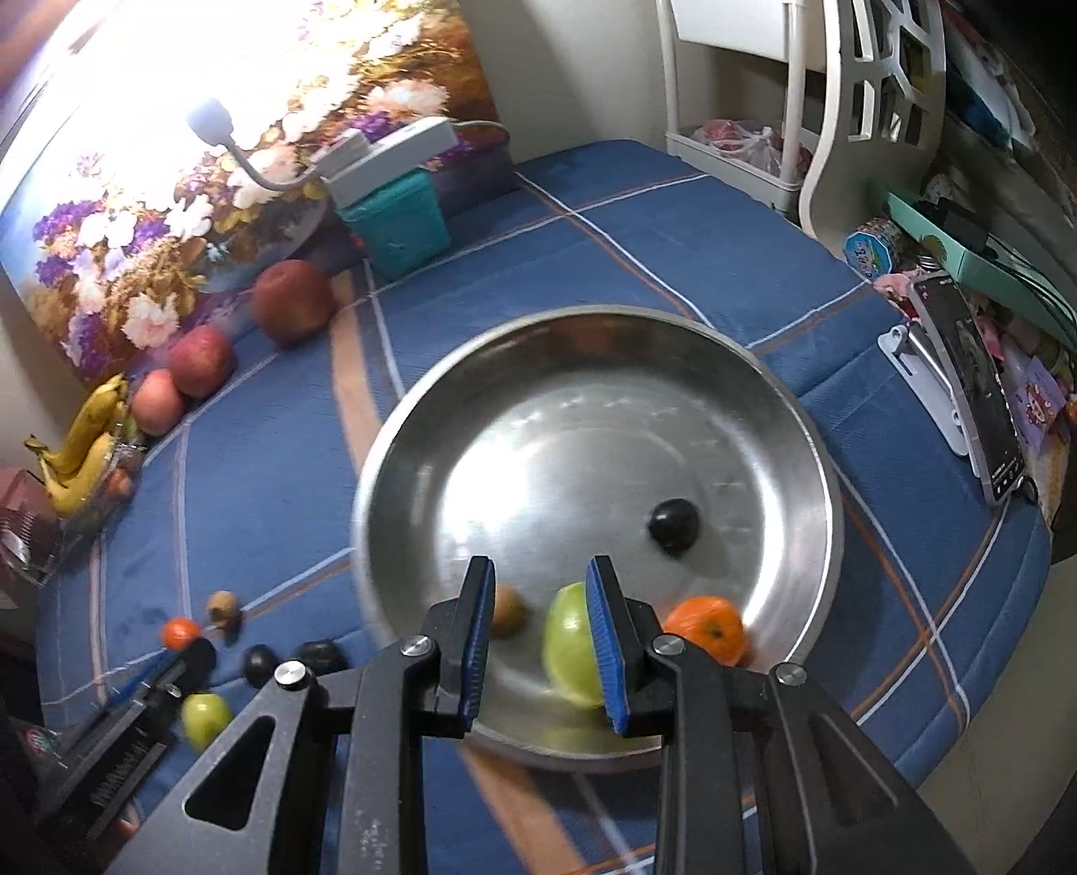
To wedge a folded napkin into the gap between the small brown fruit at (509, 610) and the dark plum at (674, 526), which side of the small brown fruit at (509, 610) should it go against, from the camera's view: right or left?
right
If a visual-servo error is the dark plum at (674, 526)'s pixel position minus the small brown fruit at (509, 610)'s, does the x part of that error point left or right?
right
